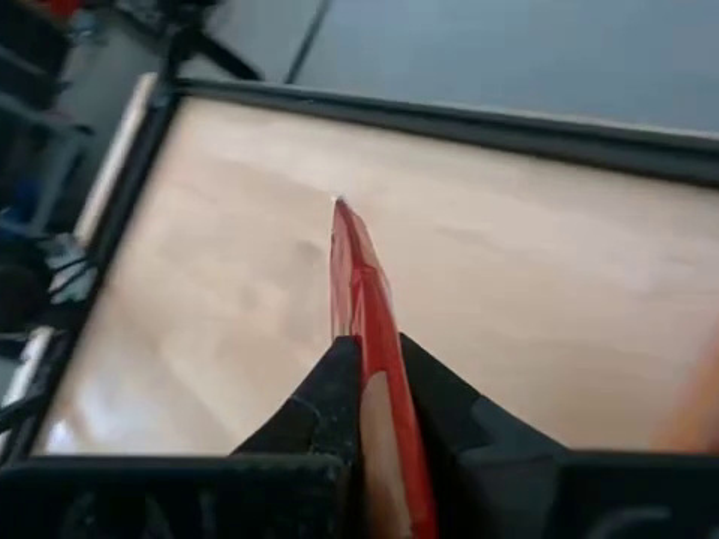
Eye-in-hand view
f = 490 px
Quick one: depth of pixel (628, 434) (inches)?
=> Around 9.9 inches.
Tell me the distance between pixel (628, 434) and pixel (686, 189). Answer in inches.
=> Around 5.1 inches.
In three-dimensional space, how far apart are pixel (321, 162) and pixel (348, 184) (inches)?
=> Around 1.9 inches.
Work out how far pixel (321, 162) is from the camera's viewpoint. Answer in inches.
=> Around 17.8 inches.
How far is pixel (348, 184) from me, looking through this camera (inches)?
=> Around 16.6 inches.
Which is the far one, pixel (686, 189) or pixel (477, 35)?
=> Pixel (477, 35).
Work out how far pixel (5, 80) is from pixel (477, 35). Answer in inches.
=> Around 153.1 inches.
Is pixel (5, 80) out past 60 inches from the camera?
=> Yes.
